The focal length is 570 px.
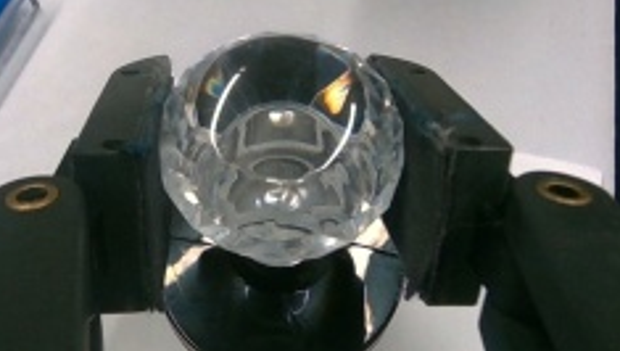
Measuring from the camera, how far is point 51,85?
7.03 inches

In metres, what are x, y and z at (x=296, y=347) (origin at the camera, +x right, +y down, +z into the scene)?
(-0.003, 0.030, 0.104)

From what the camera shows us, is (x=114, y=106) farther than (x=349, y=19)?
No

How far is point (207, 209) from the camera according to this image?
0.083 m

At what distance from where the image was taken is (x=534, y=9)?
0.655 ft

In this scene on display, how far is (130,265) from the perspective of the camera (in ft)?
0.268

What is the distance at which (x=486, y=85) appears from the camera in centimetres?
18.5

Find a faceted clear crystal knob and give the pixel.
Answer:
(280,149)

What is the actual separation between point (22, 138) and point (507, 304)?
0.491 feet

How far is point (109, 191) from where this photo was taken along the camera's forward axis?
0.077m

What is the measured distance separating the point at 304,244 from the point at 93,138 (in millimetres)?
33

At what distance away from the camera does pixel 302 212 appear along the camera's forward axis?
0.081 meters

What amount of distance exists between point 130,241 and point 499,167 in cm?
5.1

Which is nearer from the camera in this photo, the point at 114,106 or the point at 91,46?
the point at 114,106

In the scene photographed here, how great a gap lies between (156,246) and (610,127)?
0.148 m

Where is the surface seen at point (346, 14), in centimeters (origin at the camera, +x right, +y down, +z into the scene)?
(1.2, -5.5, 19.6)

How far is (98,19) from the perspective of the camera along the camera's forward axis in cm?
19.2
